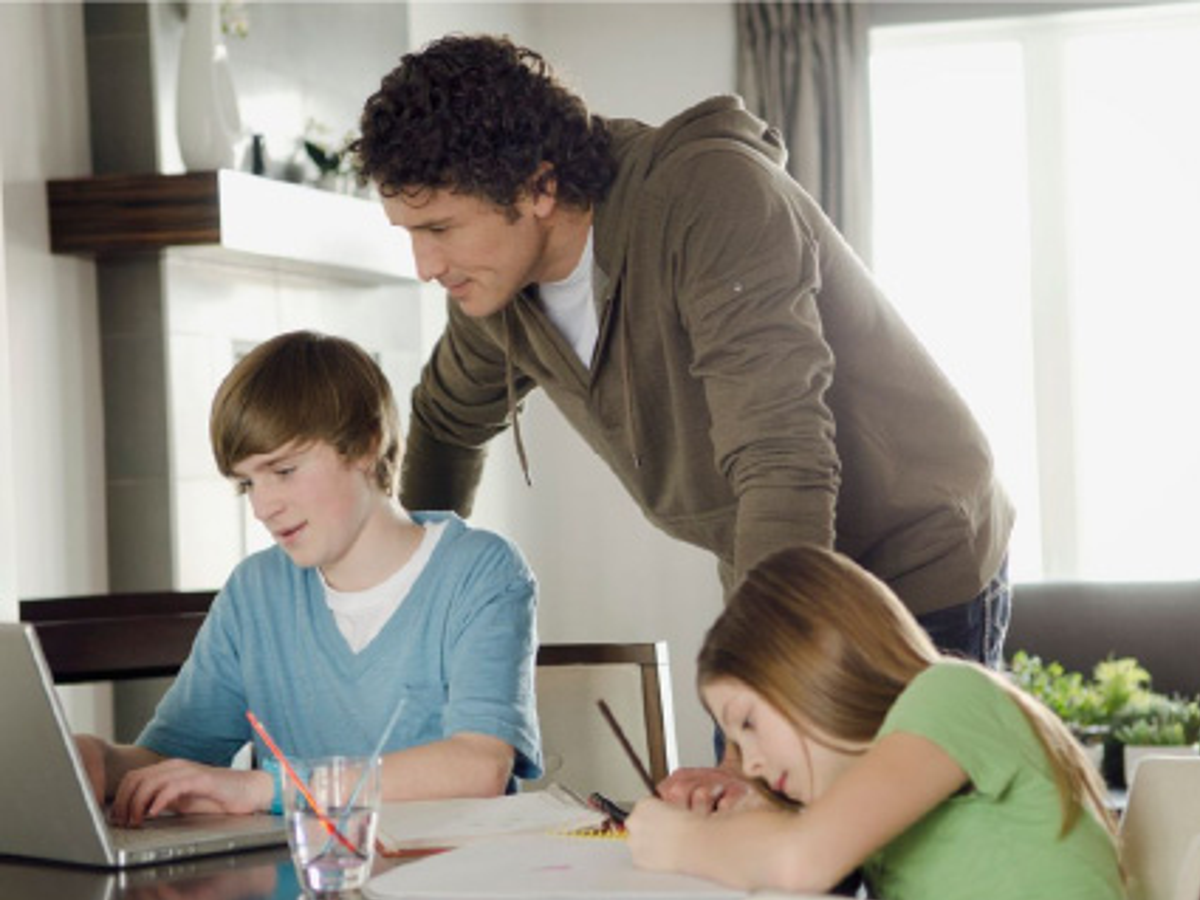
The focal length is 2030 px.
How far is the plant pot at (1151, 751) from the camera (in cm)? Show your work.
Endpoints: (1123, 757), (1199, 754)
Actual span ≈ 16.6 cm
Span in the image = √((1199 − 1123)² + (757 − 754)²) = 76 px
Depth = focal length × actual span ÷ span in the image = 2030 × 16.6 ÷ 76 = 443.4 cm
